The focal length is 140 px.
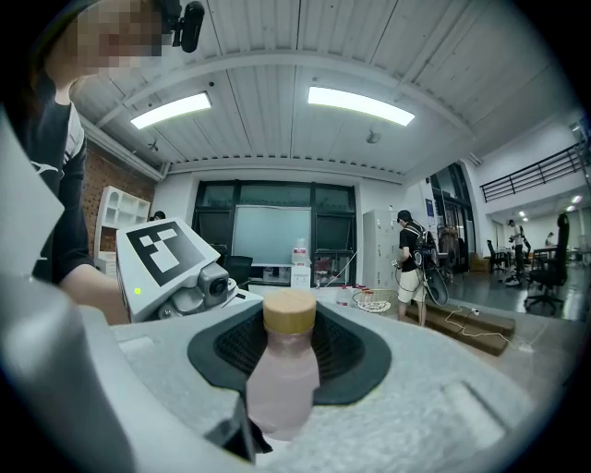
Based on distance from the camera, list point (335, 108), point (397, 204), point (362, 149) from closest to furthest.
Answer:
point (335, 108)
point (362, 149)
point (397, 204)

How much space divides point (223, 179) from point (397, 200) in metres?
4.03

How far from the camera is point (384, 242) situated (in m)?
2.12

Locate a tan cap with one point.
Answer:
(288,312)

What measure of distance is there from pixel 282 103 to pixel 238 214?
222.1 centimetres

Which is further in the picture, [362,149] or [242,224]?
[242,224]

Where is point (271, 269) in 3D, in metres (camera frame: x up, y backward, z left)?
(-0.773, -2.801, 0.459)

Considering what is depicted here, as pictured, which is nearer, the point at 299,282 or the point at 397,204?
the point at 299,282

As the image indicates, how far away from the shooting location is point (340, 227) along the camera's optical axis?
2965mm

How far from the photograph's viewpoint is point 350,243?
2.92 meters

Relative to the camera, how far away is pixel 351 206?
301.1cm

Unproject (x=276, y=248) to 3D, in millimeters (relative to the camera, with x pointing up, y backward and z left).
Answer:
(-336, -2857, 346)

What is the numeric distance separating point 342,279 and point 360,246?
808 millimetres

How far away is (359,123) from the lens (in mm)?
1594

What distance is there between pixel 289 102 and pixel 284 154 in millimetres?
1151

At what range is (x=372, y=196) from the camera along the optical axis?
271.8cm

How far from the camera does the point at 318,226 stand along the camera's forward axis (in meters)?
2.94

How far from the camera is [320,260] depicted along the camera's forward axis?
112.29 inches
